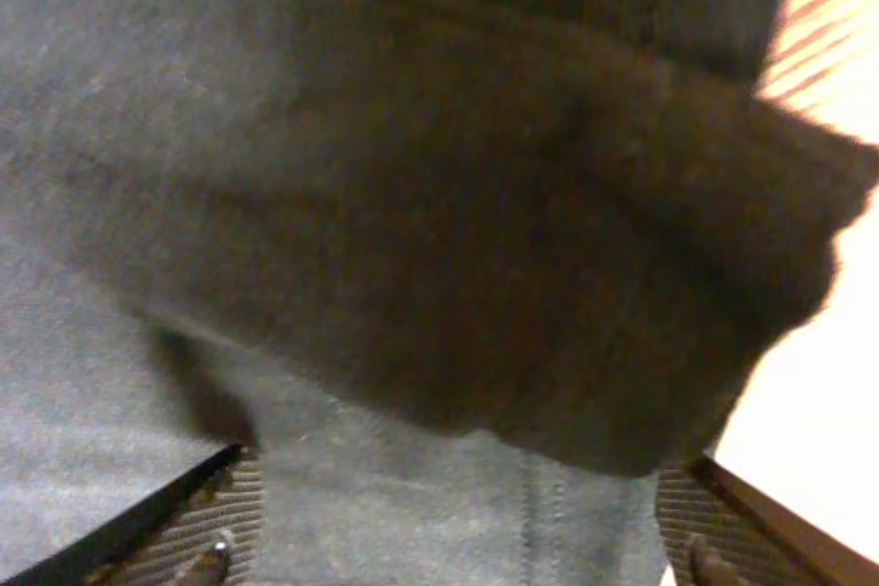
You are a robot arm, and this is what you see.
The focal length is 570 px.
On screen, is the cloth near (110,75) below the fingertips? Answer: No.
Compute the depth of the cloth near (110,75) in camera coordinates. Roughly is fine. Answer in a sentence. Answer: Looking through the camera, the cloth is about 7 centimetres away.
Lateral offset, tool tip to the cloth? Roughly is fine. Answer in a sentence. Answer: The horizontal offset in the image from the tool tip to the cloth is 4 centimetres to the left.
